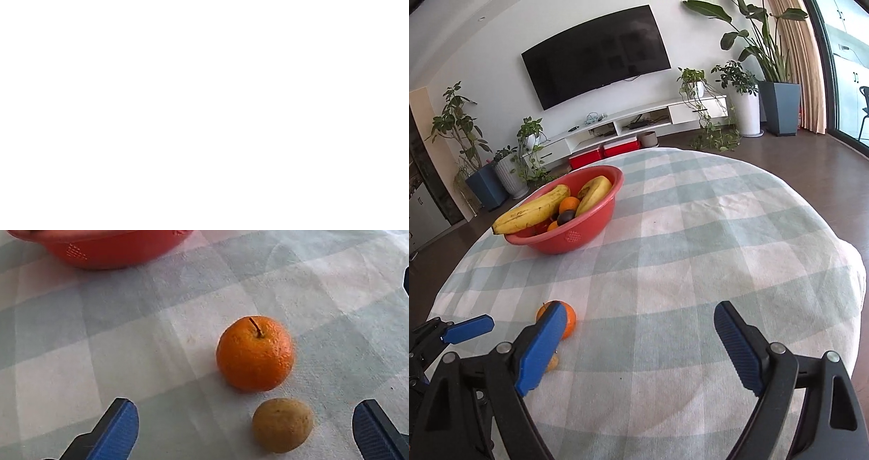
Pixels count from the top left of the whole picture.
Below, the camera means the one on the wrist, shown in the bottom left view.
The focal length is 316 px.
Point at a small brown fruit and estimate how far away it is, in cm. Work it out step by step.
Position in the image: (283, 425)
Edge pixels: (251, 425), (313, 425)
Size in pixels = 313 - 251 = 62 px
Physical size: about 2.8 cm
Distance from the camera = focal length * physical size / size in pixels = 316 * 2.8 / 62 = 14.3 cm
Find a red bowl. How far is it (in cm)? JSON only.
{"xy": [132, 238], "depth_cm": 17.9}
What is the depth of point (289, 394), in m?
0.162
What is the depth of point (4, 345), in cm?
16.7
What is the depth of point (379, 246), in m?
0.255
